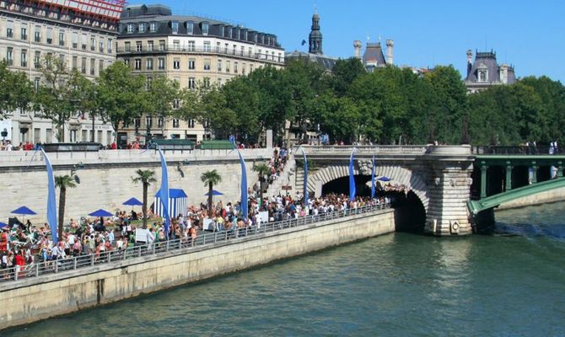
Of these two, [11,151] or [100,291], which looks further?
[11,151]

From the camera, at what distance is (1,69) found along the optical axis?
68938mm

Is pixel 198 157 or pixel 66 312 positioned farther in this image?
pixel 198 157

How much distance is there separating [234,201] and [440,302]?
29.2m

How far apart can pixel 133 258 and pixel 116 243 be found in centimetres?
213

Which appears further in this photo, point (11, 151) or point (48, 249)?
point (11, 151)

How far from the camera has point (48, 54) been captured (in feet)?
252

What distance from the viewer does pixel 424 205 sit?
7188 centimetres

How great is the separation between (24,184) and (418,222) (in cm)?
3620

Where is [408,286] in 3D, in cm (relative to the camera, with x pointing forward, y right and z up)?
(5094, 689, -643)

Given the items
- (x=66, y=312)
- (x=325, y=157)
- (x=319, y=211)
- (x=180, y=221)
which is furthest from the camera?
(x=325, y=157)

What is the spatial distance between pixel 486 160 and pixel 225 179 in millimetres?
20366

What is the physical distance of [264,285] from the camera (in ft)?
162

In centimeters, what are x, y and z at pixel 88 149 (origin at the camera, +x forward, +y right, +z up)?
(5894, -1230, 120)

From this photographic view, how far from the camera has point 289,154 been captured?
258 ft

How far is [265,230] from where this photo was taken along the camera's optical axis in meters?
55.6

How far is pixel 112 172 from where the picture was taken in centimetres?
6094

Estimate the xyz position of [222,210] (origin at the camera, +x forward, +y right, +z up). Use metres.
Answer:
(59.09, -3.83, -2.65)

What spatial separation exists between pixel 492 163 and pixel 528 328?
3157 centimetres

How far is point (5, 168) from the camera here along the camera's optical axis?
52.5 meters

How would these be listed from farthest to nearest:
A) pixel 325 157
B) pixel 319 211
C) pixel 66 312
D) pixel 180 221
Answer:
1. pixel 325 157
2. pixel 319 211
3. pixel 180 221
4. pixel 66 312

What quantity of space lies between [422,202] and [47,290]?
39.9 metres

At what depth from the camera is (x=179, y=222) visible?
52750mm
